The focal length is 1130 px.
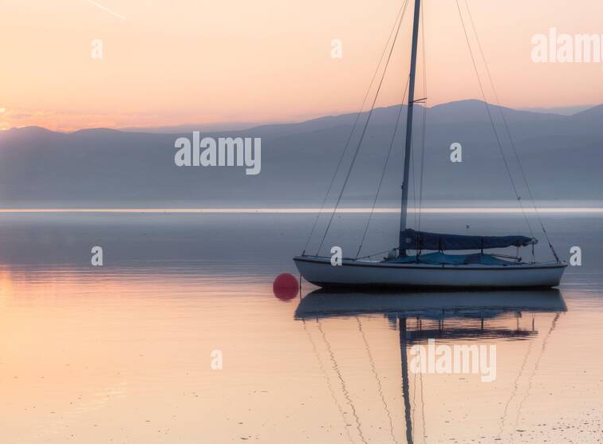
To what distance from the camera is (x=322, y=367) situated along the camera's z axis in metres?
26.4

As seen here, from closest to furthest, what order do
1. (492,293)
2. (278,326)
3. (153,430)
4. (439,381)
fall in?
(153,430), (439,381), (278,326), (492,293)

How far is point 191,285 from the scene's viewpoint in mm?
46353

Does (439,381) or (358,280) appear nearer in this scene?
(439,381)

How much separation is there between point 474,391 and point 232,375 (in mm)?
5216

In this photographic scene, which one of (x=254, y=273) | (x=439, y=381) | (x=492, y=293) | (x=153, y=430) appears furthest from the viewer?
(x=254, y=273)

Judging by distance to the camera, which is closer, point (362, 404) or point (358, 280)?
point (362, 404)

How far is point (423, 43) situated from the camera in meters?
51.6

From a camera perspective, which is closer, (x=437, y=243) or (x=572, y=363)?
(x=572, y=363)

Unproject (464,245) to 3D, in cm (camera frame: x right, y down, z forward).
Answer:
(680, 99, 4793)

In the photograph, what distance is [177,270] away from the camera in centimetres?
5510

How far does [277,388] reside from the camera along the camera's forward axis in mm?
23334

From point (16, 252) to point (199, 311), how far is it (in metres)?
41.0

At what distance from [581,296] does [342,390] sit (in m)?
22.9

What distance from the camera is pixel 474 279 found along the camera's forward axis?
45.3 m

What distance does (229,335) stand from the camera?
31475 millimetres

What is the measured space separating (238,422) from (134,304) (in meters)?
19.6

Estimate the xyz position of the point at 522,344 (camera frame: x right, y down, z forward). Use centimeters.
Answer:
(578, 321, 3024)

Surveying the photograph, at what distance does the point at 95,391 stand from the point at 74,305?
16312 mm

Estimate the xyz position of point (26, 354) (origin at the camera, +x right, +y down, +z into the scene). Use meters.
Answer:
(-6.81, 3.29, 27.72)

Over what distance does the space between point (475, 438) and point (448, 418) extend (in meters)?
1.71

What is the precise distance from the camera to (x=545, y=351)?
95.4ft

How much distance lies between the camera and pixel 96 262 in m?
60.9
